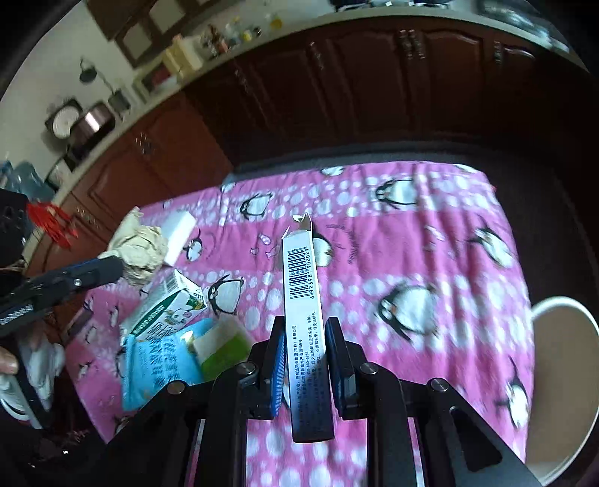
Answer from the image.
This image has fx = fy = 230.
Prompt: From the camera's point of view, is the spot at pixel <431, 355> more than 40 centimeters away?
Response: no

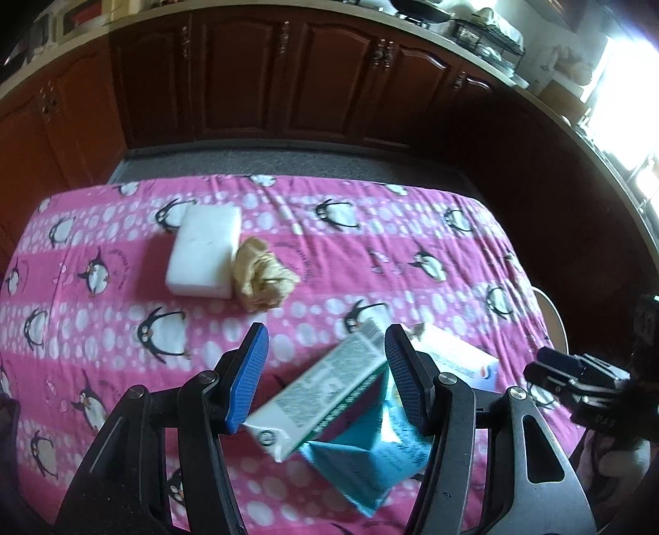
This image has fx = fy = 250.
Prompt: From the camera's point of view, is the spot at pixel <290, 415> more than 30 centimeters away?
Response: no

